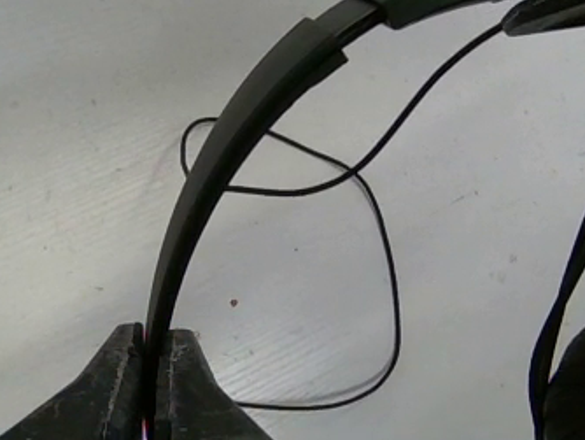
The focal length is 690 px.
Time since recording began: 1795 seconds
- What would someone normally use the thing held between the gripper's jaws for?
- Listening to audio
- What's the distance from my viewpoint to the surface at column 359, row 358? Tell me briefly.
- In camera coordinates, the surface at column 359, row 358 has a depth of 40.0 cm.
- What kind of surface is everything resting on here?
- A pale, whitish tabletop
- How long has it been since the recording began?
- 1795 seconds
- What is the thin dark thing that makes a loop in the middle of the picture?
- It is a thin black cable.
